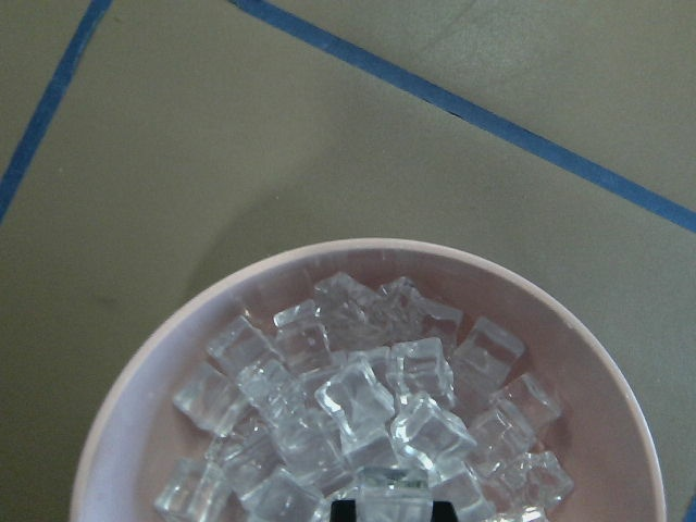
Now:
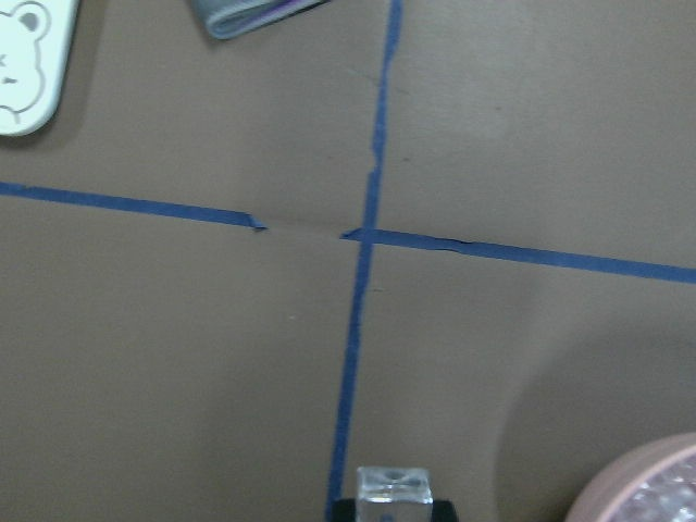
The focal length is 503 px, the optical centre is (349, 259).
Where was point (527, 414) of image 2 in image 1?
[252, 230]
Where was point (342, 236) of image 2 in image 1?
out of view
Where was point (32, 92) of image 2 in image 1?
out of view
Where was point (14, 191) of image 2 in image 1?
out of view
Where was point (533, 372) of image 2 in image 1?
[276, 182]
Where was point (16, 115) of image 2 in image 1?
out of view
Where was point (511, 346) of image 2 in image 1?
[261, 143]
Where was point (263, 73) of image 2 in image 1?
out of view
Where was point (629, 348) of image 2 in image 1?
[399, 189]
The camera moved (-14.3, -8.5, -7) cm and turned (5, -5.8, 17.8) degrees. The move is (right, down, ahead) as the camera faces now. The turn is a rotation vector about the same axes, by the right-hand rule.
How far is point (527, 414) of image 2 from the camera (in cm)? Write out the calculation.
Match in image 1: (252, 230)
Lens distortion: small
Without the rotation = (252, 230) rotated by (-5, 5.8, -17.8) degrees = (306, 296)
Shift in x = 306 - 527 = -221 px
Pixels from centre = 306 - 349 = -43 px
Depth = (focal length · move right - pixels from centre · move ahead) / shift = (503 · (-14.3) - (-43) · (-7)) / (-221) = (-7192.9 - 301) / (-221) = -7493.9 / (-221) = 33.9 cm
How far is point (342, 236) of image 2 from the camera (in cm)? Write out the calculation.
Match in image 1: out of view, so can't triangulate
Depth ≈ 35.9 cm
